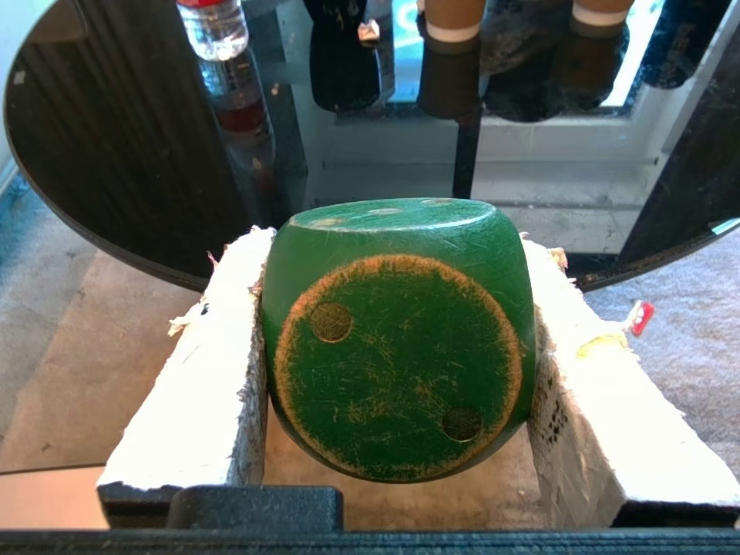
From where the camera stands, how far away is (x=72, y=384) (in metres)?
0.82

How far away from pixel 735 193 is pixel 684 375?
47.2 cm

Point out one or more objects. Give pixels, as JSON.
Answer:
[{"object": "round black glass table", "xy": [109, 154]}, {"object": "green die", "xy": [398, 339]}]

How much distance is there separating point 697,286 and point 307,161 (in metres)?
0.75

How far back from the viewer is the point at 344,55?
55.7 centimetres

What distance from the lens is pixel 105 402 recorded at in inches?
31.32

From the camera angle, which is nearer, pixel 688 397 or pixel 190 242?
pixel 190 242

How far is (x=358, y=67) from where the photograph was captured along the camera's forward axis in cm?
54.1

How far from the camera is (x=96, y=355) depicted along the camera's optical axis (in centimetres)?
84.7

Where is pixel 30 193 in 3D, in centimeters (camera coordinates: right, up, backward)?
(-78.6, 19.3, -110.6)

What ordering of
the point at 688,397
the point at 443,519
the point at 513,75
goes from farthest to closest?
the point at 688,397 > the point at 443,519 > the point at 513,75

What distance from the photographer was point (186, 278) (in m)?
0.38

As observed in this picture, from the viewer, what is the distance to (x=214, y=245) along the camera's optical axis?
1.297 ft

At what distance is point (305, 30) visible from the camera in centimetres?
59.3

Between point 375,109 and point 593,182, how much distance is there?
21.4 cm

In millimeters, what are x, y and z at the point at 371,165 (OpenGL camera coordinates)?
(1, 100, -447)

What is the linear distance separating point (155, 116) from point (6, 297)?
2.225 feet

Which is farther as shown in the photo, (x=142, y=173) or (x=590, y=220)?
(x=142, y=173)
